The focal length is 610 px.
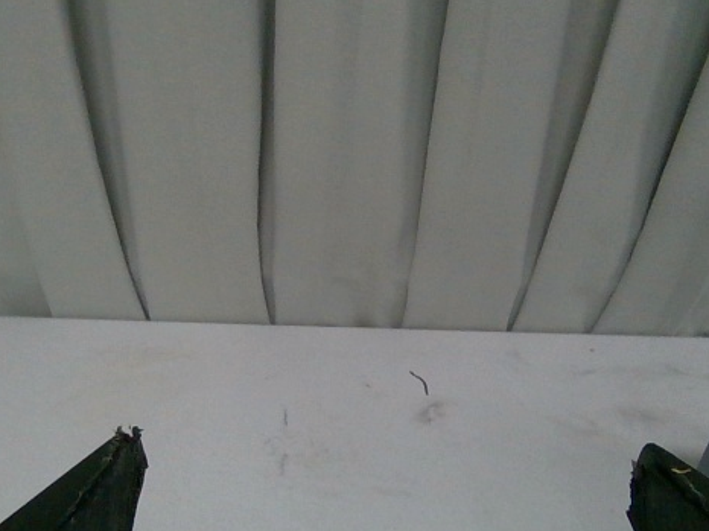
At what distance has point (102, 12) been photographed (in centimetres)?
45.0

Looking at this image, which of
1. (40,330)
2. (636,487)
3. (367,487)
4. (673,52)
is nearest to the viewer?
(636,487)

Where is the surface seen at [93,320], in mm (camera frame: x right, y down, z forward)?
(-263, 55, 596)

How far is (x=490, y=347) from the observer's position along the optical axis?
0.599m

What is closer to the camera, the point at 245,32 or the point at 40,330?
the point at 245,32

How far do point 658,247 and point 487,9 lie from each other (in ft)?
0.903

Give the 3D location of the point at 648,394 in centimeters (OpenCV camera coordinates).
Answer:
(26.6, 11.7, 55.3)

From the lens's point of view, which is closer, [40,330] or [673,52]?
[673,52]

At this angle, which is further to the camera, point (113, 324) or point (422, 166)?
point (113, 324)

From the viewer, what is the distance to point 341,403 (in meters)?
0.511

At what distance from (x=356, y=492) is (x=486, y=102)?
1.016 ft

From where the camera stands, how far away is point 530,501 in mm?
430

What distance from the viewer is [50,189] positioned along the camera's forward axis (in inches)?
19.96

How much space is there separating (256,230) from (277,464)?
0.680 feet

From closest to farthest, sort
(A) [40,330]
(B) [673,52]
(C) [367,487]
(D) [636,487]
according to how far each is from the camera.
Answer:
(D) [636,487]
(C) [367,487]
(B) [673,52]
(A) [40,330]

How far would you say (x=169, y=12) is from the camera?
443 millimetres

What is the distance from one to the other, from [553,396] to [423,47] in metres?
0.313

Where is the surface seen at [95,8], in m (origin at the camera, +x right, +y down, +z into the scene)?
(-0.191, -0.189, 0.450)

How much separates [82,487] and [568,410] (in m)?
0.508

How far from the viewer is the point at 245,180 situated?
512 mm

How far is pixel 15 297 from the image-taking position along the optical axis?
1.951ft

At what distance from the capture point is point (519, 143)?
0.503 metres

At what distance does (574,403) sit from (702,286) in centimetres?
18.7
